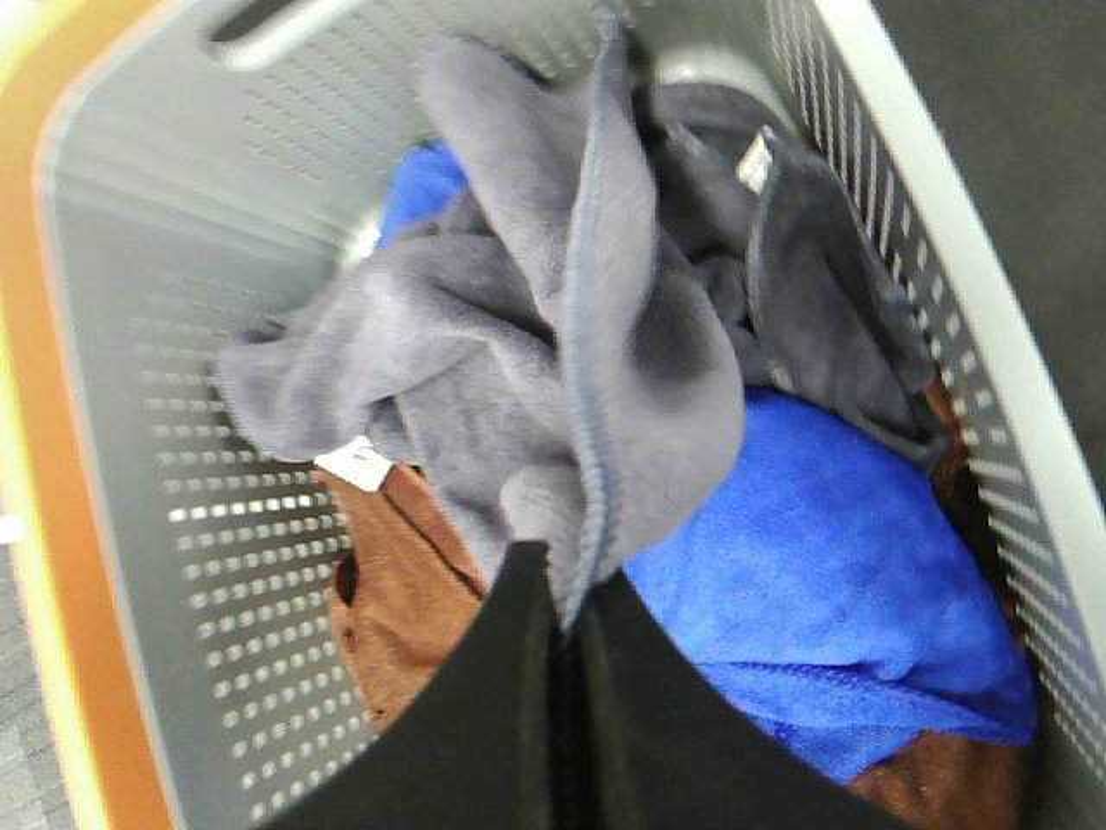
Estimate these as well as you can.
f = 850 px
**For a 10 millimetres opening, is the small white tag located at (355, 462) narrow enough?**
No

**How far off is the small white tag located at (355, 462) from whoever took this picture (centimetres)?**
Around 34 centimetres

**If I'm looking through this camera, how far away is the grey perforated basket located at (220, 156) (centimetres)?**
Around 36 centimetres

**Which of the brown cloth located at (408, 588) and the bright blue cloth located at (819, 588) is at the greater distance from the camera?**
The brown cloth

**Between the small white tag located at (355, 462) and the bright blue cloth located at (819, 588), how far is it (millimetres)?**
Around 179 millimetres

